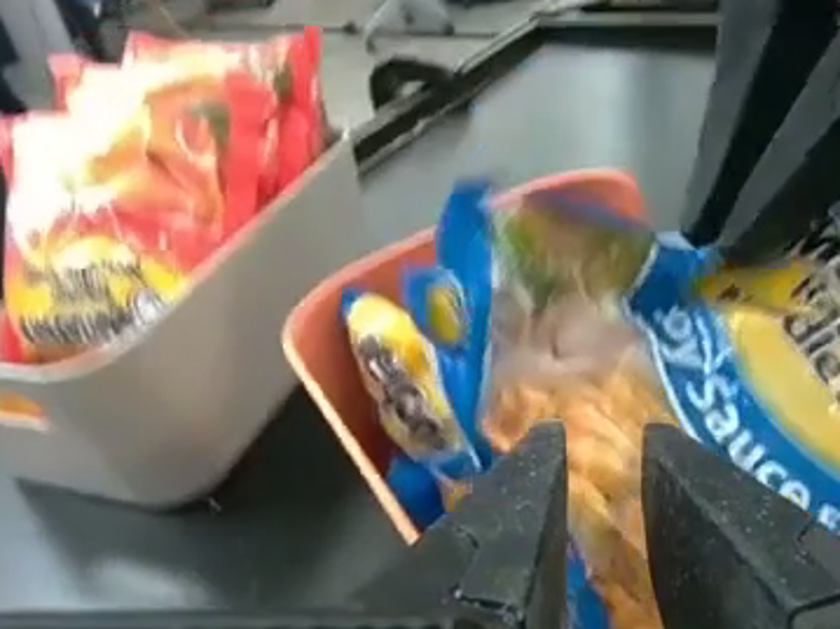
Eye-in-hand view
1. fingertips—the white bin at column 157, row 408 distance?
around 22.8 cm
